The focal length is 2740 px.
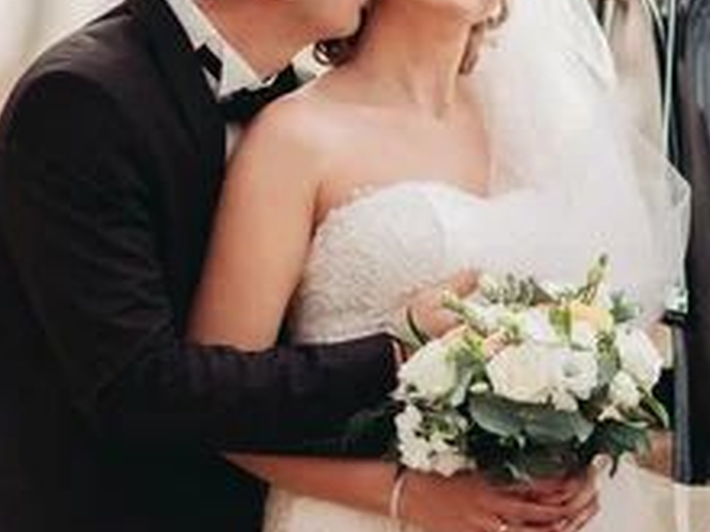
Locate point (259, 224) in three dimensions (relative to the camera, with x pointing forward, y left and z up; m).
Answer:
(4.19, 0.15, 0.06)

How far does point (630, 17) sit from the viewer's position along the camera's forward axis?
5189 mm

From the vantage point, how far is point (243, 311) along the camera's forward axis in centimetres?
418

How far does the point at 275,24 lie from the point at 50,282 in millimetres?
597

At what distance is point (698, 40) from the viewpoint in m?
4.65

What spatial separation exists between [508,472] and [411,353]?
26cm

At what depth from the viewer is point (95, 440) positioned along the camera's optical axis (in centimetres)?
418

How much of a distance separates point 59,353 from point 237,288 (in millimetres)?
295

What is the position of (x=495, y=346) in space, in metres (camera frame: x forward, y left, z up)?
(3.94, -0.20, -0.12)

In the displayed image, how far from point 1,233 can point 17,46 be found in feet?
84.0

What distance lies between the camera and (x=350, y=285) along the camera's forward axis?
4246 mm

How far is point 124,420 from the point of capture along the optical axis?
404 cm

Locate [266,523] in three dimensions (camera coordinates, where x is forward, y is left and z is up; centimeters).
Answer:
(437, 14, -41)

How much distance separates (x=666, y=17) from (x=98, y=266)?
126cm

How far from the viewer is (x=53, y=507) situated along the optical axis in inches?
165

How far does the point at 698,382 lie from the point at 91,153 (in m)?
1.06

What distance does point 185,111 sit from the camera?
4216 mm

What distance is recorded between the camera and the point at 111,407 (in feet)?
13.2
